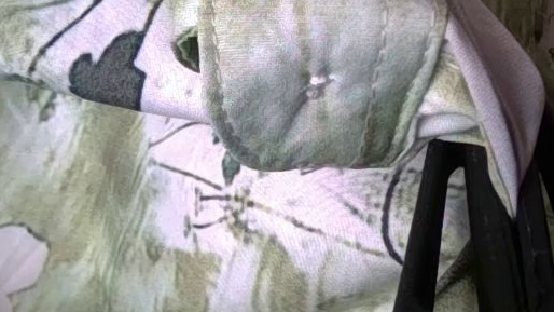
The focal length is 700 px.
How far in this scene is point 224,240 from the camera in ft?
0.644

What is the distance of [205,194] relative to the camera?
199mm

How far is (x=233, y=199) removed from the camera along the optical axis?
0.197 m

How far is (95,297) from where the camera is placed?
0.698 feet

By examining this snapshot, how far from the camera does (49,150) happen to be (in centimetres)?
21.1

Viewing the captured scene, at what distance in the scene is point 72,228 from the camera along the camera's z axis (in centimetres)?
21.3

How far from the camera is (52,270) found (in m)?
0.215

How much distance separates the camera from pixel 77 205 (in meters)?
0.212

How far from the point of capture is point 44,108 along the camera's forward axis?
20.9 cm
